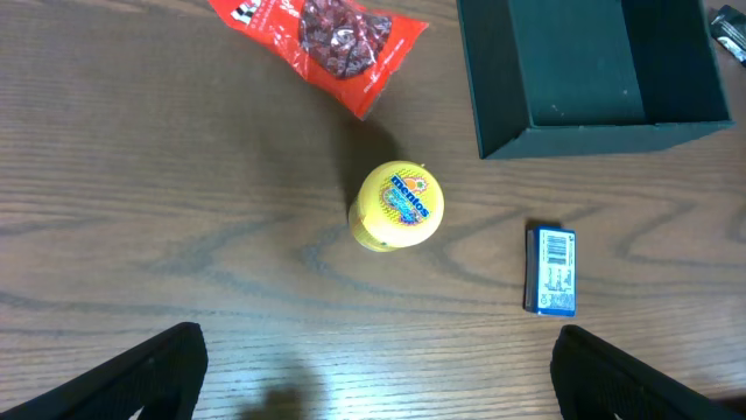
Q1. Which edge of the photo, right or left, is the small blue box at <550, 240> nearer to?
A: right
B: left
A1. A

Q2. Which side of the frame, left or right, holds the small blue box at <550, 240>?
A: left
B: right
A2. B

